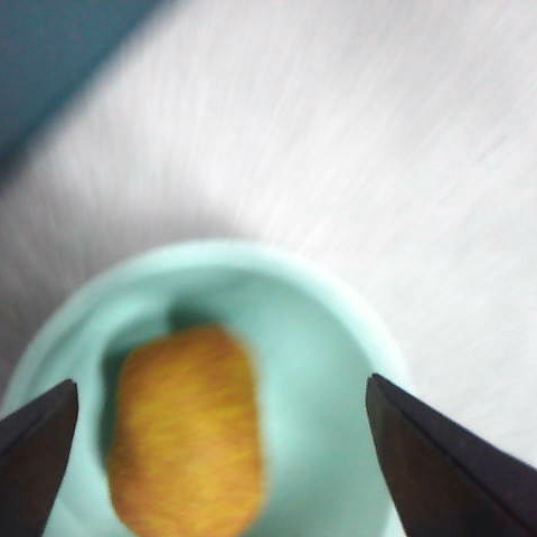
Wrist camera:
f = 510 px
Prompt: Could you work out the full three-part move from my fingertips to the brown oval fruit? I need it in inches. Round it.
Response: 0 inches left / 1 inch down / 1 inch forward

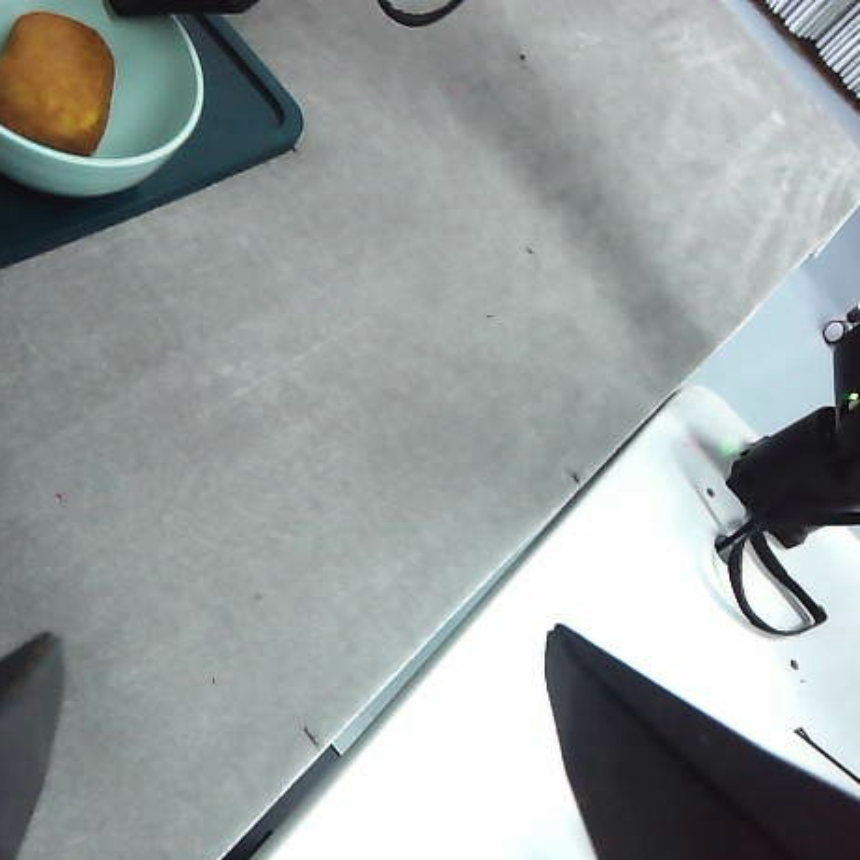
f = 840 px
Prompt: Could you work out the full three-part move from my fingertips to the bowl at column 159, row 97? I need it in inches. Round it.
Response: 3 inches left / 3 inches up / 14 inches forward

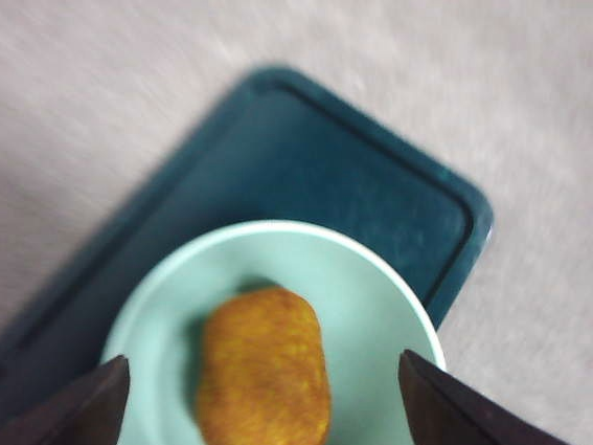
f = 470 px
Prompt: Could you work out the full three-part move from my fingertips to the golden fruit? I need it in inches. Round it.
Response: 0 inches left / 1 inch down / 2 inches forward

